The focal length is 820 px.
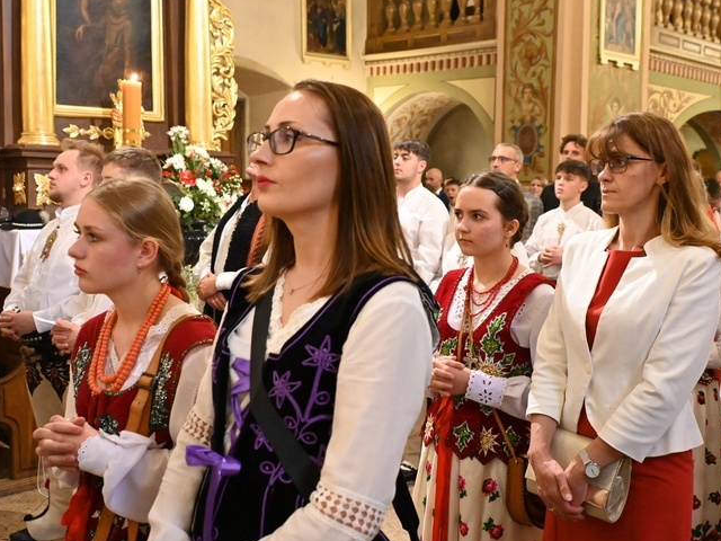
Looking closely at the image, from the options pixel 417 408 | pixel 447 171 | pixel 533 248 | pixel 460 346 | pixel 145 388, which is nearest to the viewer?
pixel 417 408

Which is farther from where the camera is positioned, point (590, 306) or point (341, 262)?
point (590, 306)

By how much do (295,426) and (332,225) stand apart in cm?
35

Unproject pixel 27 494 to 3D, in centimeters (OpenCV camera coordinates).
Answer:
(-166, 112, 416)

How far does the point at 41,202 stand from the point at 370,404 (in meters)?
5.10

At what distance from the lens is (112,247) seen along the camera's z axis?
2.06m

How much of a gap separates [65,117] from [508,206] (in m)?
4.56

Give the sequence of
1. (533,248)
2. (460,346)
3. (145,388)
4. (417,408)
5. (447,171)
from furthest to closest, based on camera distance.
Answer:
(447,171) > (533,248) > (460,346) > (145,388) > (417,408)

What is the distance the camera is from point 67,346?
9.18ft

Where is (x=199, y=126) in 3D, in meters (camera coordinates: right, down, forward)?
(-1.34, -1.20, 6.95)

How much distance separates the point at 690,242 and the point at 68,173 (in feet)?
8.95

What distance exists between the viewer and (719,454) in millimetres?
3210

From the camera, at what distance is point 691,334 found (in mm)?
1986

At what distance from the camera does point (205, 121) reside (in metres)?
7.01

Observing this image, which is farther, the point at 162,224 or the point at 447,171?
the point at 447,171

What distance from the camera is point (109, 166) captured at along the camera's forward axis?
144 inches

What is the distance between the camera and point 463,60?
429 inches

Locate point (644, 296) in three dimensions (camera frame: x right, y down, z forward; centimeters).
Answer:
(70, 6, 201)

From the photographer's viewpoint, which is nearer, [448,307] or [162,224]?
[162,224]

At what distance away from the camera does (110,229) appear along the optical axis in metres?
2.06

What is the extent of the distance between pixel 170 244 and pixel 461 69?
930 centimetres

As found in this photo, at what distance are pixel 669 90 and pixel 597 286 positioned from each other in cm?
1049

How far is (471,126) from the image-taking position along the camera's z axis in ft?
43.5
